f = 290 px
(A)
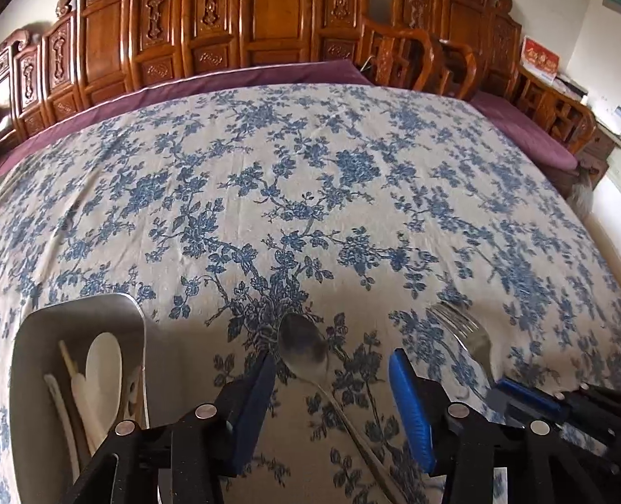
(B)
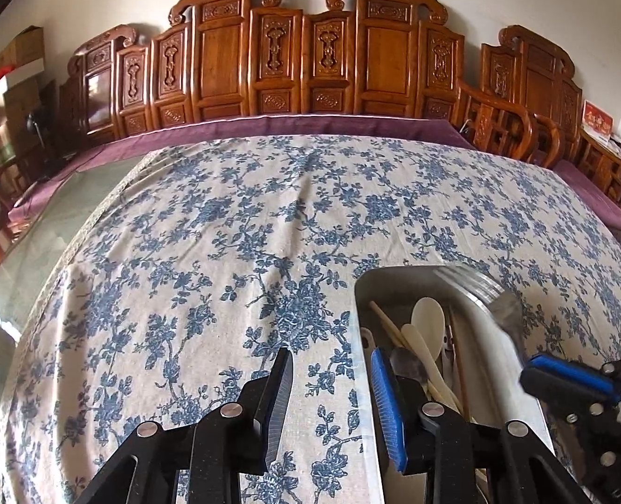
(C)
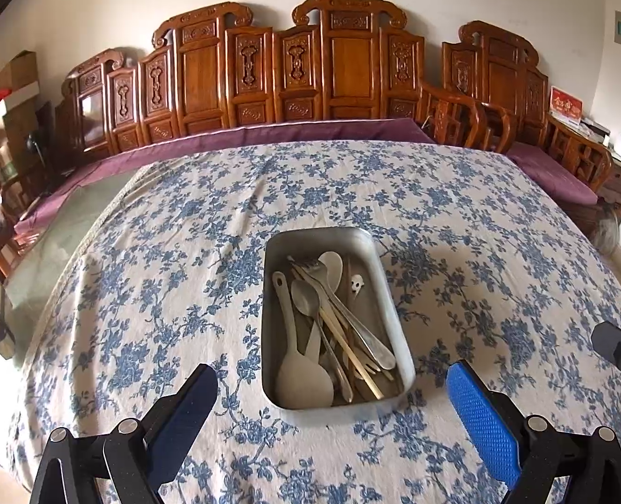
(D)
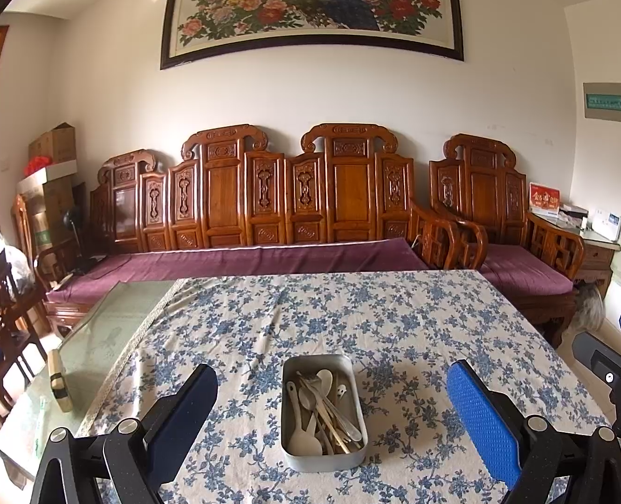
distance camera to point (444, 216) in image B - 14.5 inches
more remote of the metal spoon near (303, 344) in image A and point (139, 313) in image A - the metal spoon near (303, 344) in image A
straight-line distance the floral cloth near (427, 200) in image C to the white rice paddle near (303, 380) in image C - 15.3 inches
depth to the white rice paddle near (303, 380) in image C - 9.1 inches
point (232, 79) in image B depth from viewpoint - 41.3 inches
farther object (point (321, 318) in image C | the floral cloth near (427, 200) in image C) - the floral cloth near (427, 200) in image C
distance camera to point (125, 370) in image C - 10.3 inches
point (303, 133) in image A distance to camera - 13.5 inches
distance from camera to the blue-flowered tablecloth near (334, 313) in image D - 28.2 inches
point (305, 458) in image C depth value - 7.8 inches
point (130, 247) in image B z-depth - 13.1 inches
